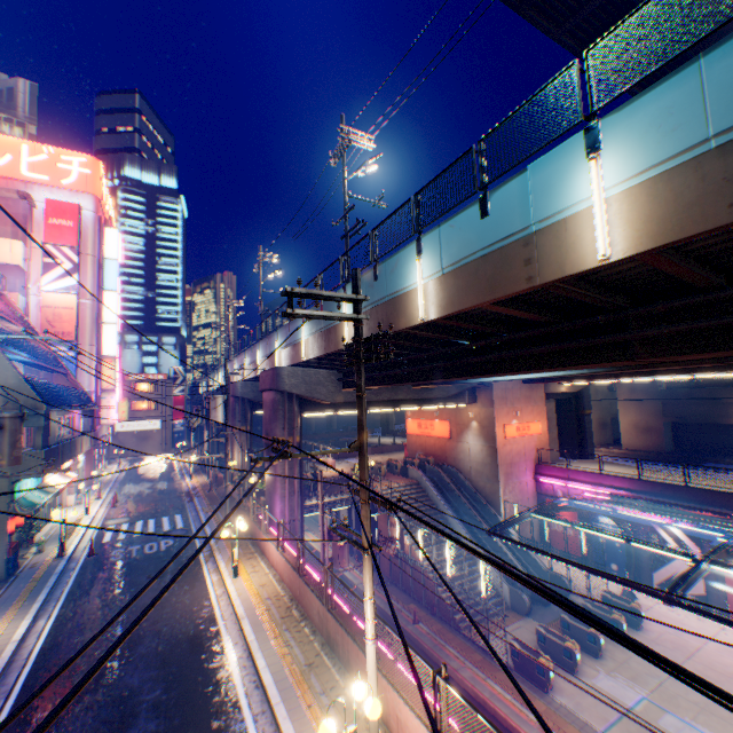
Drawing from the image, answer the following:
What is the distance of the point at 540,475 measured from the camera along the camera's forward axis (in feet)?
99.0

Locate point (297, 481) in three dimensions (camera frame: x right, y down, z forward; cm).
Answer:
(-409, 679, 2161)

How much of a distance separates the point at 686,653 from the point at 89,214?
55.7 meters

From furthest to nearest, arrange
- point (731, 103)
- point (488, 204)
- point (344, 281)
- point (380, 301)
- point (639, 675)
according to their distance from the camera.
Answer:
1. point (639, 675)
2. point (344, 281)
3. point (380, 301)
4. point (488, 204)
5. point (731, 103)

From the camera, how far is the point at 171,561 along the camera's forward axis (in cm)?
354

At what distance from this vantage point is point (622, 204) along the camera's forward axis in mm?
6117

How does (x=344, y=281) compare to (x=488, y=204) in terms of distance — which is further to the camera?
(x=344, y=281)

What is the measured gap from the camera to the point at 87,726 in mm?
8586

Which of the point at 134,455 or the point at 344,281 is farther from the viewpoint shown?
the point at 134,455

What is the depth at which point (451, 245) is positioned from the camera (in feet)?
31.6

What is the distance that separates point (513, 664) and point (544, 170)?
21.2 meters

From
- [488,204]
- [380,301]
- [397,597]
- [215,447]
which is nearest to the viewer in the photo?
[488,204]

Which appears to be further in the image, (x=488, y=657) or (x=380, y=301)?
(x=488, y=657)

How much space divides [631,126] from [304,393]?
61.7 feet

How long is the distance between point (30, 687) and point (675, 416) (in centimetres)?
5185

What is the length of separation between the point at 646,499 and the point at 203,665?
1000 inches

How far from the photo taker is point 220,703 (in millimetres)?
9086

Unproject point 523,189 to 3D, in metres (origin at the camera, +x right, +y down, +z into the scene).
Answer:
(3.33, -3.74, 7.74)

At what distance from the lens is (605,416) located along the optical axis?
48.5 metres

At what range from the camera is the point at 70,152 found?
3631cm

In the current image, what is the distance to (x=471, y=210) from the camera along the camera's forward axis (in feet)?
29.7

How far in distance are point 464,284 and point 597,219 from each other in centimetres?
336

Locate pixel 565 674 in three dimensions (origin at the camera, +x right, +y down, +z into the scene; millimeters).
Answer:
(9285, 14369, 17125)
